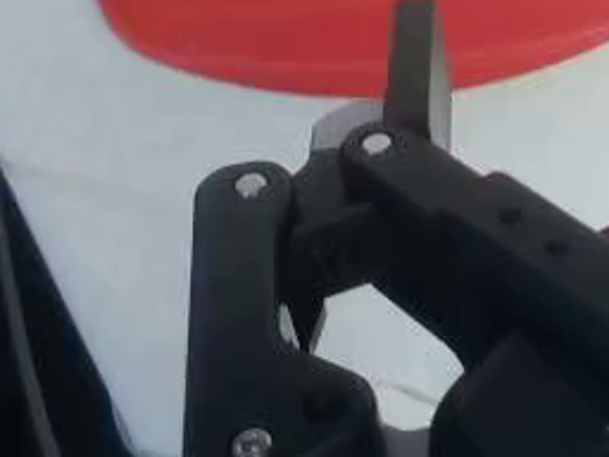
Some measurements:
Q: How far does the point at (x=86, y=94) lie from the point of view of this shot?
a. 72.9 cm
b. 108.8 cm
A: a
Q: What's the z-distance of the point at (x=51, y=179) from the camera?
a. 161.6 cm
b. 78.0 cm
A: b
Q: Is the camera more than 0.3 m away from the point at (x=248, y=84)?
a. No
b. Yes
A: b
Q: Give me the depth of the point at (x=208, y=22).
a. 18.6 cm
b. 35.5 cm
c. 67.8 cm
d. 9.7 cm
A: c
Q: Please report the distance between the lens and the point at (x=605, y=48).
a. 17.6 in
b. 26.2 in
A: b
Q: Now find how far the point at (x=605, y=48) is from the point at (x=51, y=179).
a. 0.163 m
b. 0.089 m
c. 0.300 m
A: c
